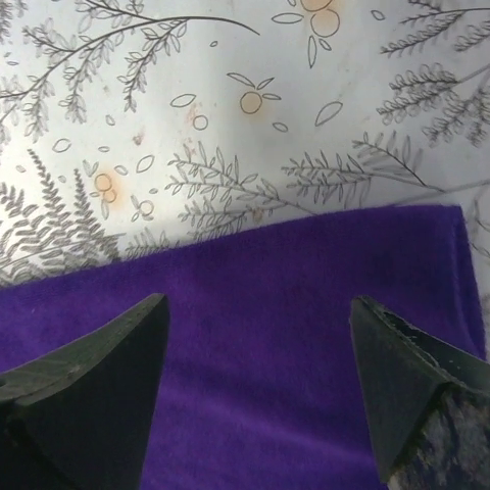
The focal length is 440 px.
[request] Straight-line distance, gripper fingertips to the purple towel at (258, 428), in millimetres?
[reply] Estimated at 72 mm.
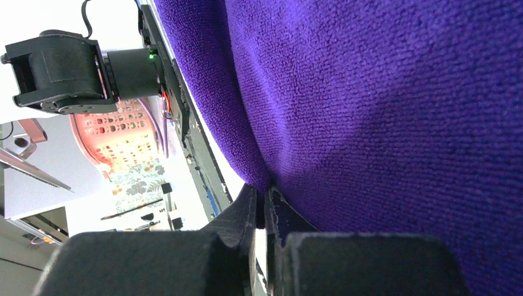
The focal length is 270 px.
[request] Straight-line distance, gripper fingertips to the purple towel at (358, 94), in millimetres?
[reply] Estimated at 89 mm.
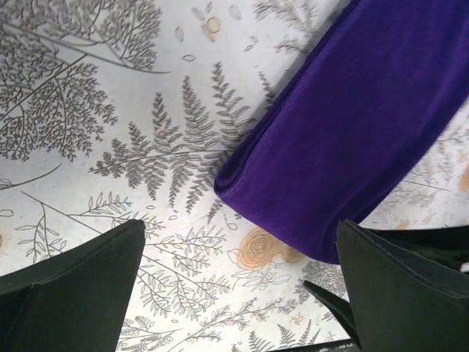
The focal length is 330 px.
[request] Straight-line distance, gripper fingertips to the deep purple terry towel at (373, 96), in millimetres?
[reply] Estimated at 159 mm.
